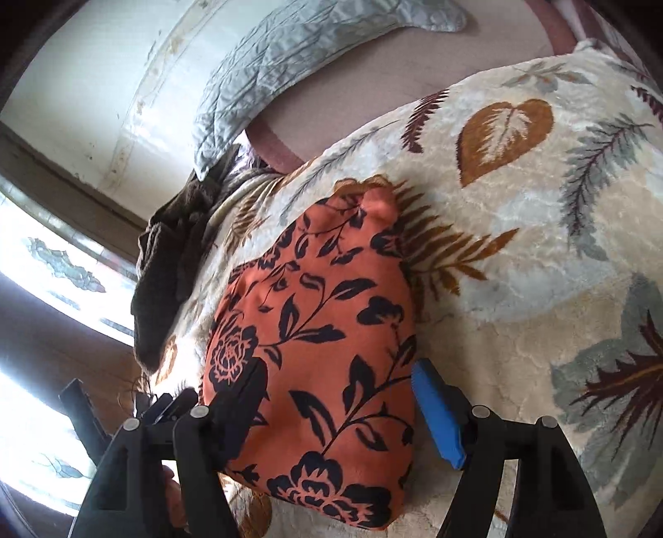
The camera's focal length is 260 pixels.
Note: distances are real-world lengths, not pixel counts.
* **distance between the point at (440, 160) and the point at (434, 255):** 5.0 inches.
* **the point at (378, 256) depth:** 7.4 inches.
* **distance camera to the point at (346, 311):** 6.6 inches.
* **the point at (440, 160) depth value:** 9.7 inches.
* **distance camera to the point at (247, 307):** 9.5 inches.
